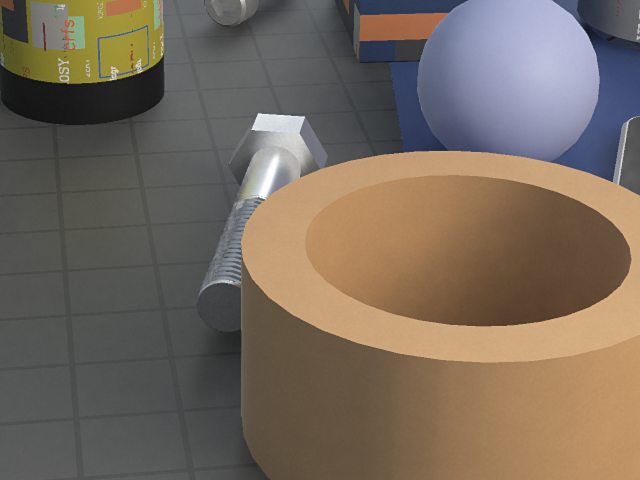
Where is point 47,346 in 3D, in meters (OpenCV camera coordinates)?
(-0.071, 0.028, 0.459)

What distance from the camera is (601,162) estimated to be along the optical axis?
1.859 feet

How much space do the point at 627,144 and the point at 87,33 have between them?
17.8cm

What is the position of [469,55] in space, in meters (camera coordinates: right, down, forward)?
(0.045, -0.055, 0.527)

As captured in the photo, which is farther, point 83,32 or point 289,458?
point 83,32

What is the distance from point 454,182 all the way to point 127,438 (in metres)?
0.104

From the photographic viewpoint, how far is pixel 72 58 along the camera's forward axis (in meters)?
0.576

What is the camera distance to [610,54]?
2.138ft

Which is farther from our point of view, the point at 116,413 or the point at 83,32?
the point at 83,32

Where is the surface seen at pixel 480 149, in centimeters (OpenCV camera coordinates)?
(4.9, -2.8, 53.6)

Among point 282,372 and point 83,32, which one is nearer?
point 282,372

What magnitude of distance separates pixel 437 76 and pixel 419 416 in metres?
0.185

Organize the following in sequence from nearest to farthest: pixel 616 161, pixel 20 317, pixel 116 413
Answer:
pixel 116 413 < pixel 20 317 < pixel 616 161

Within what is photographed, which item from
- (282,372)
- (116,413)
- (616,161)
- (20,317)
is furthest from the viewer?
(616,161)

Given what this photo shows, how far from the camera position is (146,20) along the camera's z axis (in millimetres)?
584

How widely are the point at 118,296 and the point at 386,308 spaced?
77 millimetres

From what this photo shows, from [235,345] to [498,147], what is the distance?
11.9cm

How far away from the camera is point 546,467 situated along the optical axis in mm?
378

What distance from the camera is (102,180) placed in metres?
0.549

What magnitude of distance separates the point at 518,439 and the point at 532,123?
174 mm

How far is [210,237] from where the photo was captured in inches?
20.31

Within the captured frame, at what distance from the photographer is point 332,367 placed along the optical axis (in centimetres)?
37.7

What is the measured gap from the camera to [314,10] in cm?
68.9
